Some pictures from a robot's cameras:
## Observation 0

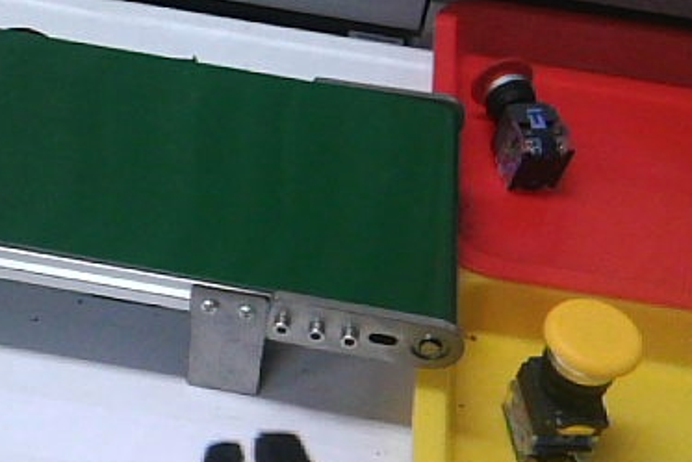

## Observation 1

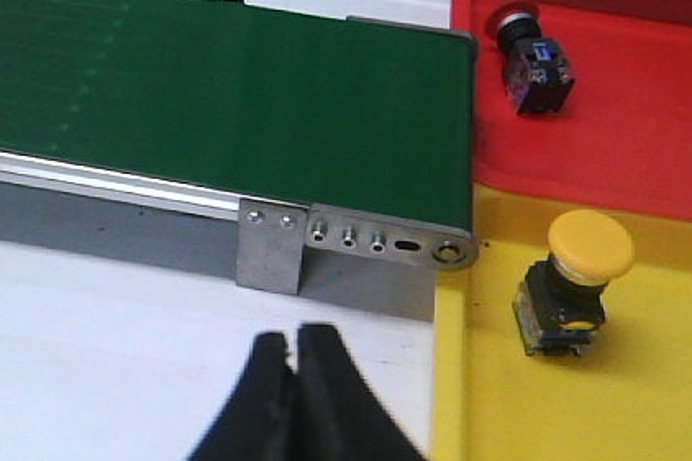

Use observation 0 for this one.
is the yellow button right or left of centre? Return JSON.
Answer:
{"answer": "right"}
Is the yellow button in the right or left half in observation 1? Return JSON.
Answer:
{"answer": "right"}
